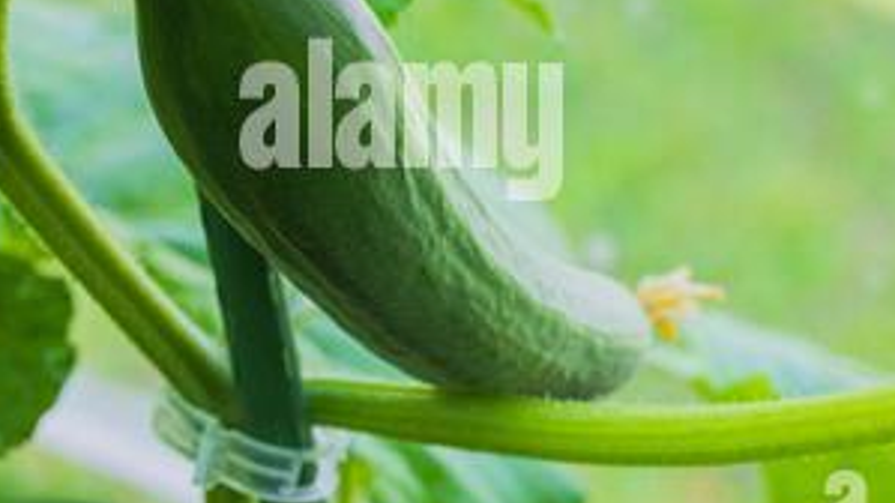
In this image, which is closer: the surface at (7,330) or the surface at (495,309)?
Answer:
the surface at (495,309)
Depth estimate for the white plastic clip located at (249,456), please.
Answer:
approx. 59.0 cm
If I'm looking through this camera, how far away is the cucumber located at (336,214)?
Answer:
approx. 52.4 cm
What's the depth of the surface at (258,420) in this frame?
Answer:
approx. 58.4 cm
